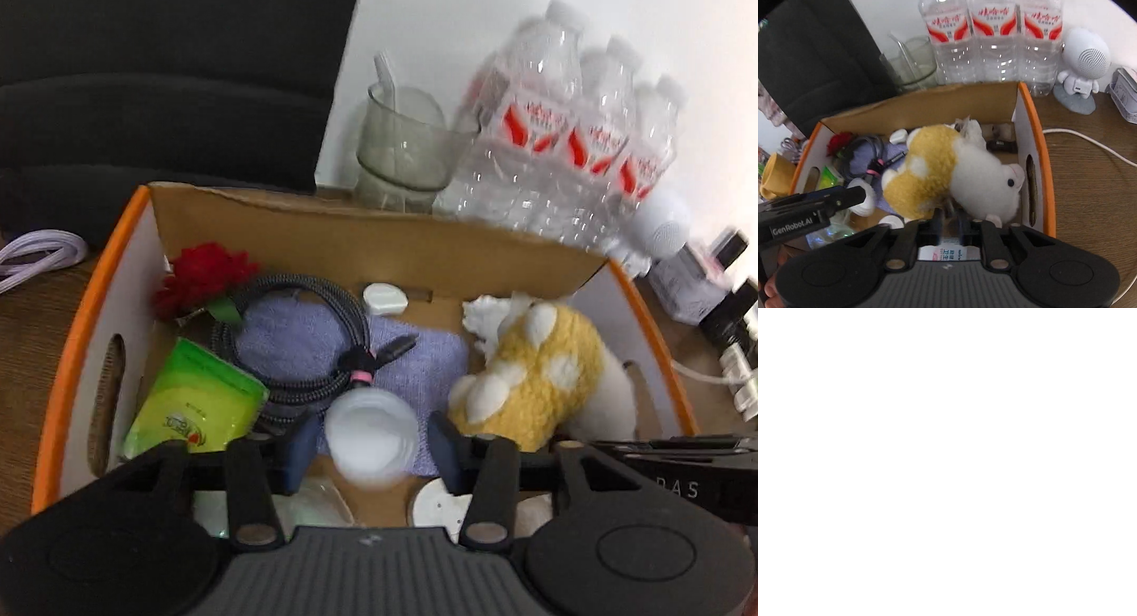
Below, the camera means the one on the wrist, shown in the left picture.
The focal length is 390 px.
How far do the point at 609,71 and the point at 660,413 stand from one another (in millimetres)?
267

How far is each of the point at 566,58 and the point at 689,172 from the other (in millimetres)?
242

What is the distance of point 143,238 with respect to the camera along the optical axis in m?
0.180

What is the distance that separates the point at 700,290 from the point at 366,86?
455 millimetres

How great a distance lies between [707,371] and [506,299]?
1.172 feet

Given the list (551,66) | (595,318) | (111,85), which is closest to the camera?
(111,85)

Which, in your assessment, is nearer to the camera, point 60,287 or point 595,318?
point 60,287

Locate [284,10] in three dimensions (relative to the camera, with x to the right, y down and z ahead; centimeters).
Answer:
(-4.4, -14.3, 14.4)

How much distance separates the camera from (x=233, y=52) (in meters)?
0.158

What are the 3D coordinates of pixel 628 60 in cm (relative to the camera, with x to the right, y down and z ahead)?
(21.1, -21.1, 23.2)

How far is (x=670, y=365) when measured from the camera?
0.706ft

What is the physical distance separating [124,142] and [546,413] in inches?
11.23

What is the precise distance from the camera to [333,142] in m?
0.313

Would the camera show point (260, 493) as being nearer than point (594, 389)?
Yes

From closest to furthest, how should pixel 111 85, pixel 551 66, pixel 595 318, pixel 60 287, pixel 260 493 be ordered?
pixel 260 493 → pixel 111 85 → pixel 60 287 → pixel 551 66 → pixel 595 318

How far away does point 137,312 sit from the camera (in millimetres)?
178

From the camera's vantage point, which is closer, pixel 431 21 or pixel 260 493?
pixel 260 493

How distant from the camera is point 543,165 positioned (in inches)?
11.12

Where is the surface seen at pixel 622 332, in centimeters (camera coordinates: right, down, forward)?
(18.5, 1.6, 25.7)

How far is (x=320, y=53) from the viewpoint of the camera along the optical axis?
0.537 ft

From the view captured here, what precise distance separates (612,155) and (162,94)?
0.335 metres

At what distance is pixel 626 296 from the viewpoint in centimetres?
25.7

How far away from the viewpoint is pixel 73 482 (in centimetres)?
10.3
